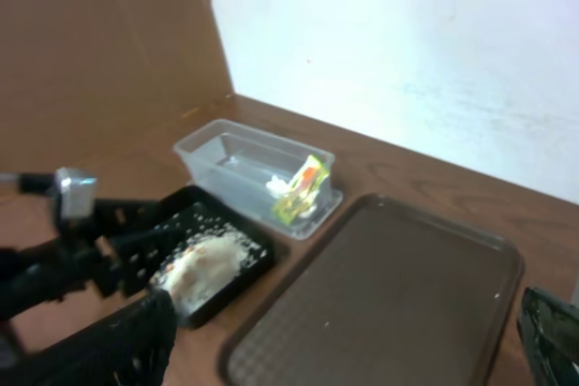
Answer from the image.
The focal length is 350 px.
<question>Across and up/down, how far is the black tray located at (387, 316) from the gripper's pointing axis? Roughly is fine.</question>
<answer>right 64 mm, down 288 mm</answer>
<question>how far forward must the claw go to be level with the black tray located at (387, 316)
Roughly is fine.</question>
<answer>296 mm</answer>
